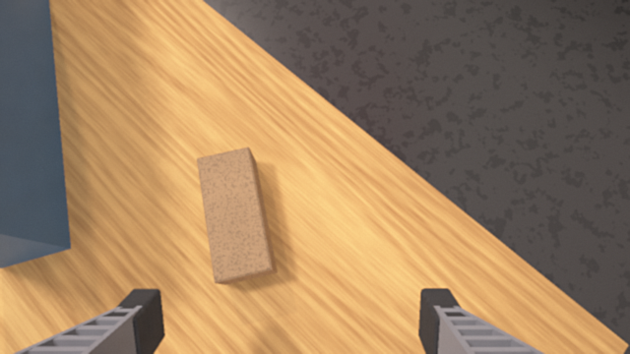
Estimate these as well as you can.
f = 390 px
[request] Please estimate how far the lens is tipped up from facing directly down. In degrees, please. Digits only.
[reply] 18
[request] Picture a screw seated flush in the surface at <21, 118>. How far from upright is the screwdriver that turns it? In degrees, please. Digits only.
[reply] 90
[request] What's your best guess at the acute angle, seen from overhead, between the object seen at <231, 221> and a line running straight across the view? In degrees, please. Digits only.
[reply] 77
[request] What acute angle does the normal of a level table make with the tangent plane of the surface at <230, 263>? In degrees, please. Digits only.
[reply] 90
